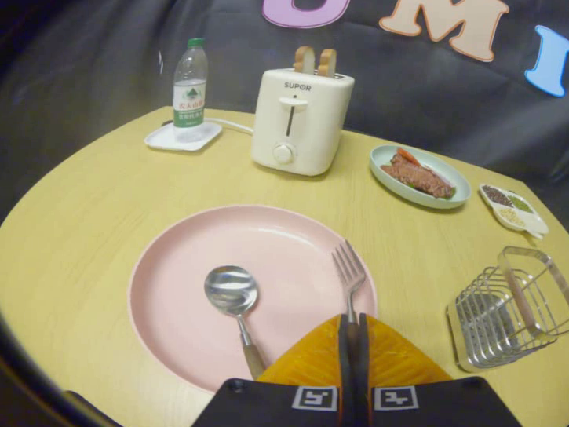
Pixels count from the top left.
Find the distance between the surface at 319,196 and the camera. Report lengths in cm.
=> 35.6 cm
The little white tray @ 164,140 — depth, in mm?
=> 434 mm
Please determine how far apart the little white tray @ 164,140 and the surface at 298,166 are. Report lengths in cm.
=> 27.5 cm
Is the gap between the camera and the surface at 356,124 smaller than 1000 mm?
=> Yes
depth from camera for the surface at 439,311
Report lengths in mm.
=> 210 mm
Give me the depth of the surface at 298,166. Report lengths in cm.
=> 36.9 cm
